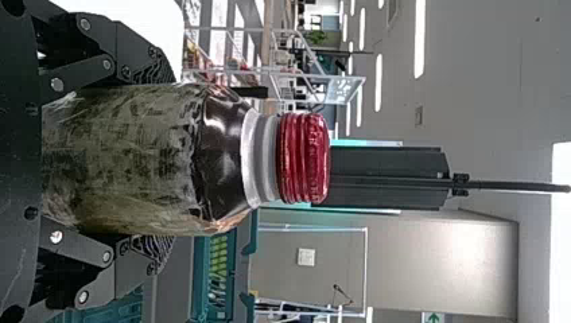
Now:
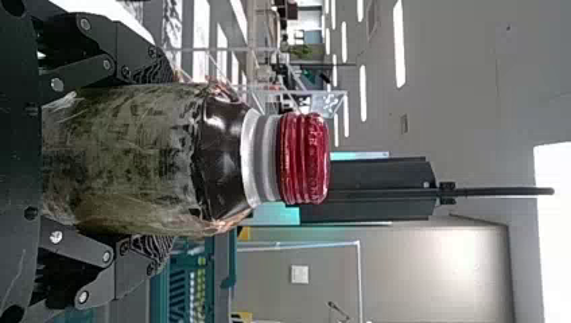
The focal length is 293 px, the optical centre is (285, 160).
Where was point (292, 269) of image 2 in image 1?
[299, 252]
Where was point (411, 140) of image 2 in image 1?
[426, 131]
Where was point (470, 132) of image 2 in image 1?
[487, 126]
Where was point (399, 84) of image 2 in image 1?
[416, 74]
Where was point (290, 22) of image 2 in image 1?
[307, 6]
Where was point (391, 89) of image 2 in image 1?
[407, 79]
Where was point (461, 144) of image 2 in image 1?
[476, 138]
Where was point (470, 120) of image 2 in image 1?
[488, 114]
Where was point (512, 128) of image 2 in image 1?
[532, 124]
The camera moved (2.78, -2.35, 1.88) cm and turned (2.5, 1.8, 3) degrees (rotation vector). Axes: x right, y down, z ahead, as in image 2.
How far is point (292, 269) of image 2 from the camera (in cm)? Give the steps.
Match in image 1: (299, 252)
Lens distortion: small
With the camera's turn undone = (299, 252) rotated by (-2.5, -1.8, -3) degrees = (295, 265)
Parallax in y = 265 − 269 = -4 px, too small to triangulate
Depth by eye ≈ 222.4 cm
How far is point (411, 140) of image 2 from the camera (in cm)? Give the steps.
Match in image 1: (426, 131)
Lens distortion: small
With the camera's turn undone = (426, 131) rotated by (-2.5, -1.8, -3) degrees = (413, 137)
Parallax in y = 137 − 140 = -3 px, too small to triangulate
Depth by eye ≈ 386.4 cm
